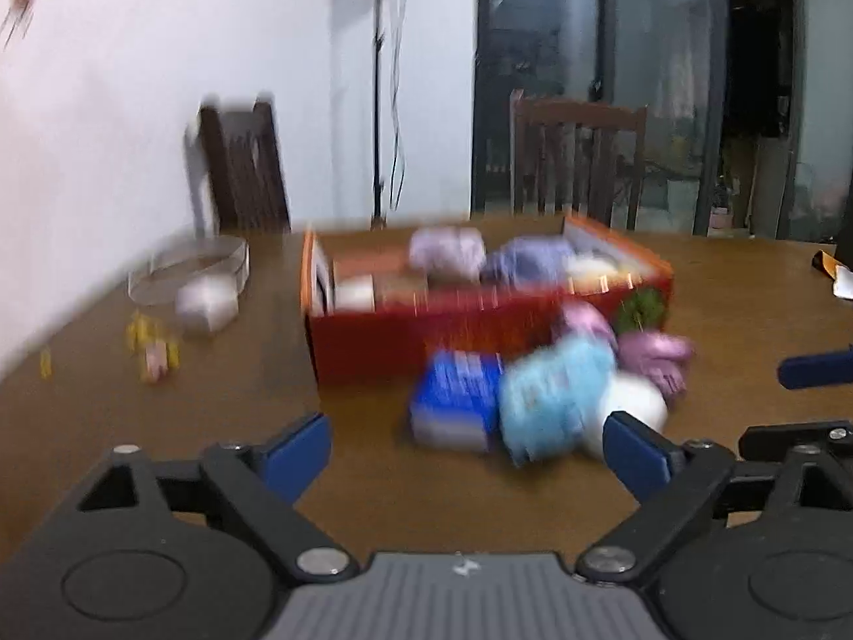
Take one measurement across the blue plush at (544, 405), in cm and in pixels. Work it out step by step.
Real size: about 8.1 cm
Edges: (501, 429), (614, 368)
Size in pixels = sqrt((614 - 501)^2 + (429 - 368)^2) = 128 px
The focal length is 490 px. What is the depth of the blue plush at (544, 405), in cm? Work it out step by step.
Distance from the camera = focal length * real size / size in pixels = 490 * 8.1 / 128 = 31.0 cm
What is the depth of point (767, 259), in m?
0.71
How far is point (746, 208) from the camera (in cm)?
345.1
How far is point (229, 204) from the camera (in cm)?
84.3
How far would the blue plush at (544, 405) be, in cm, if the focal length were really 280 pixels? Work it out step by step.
Distance from the camera = focal length * real size / size in pixels = 280 * 8.1 / 128 = 17.7 cm
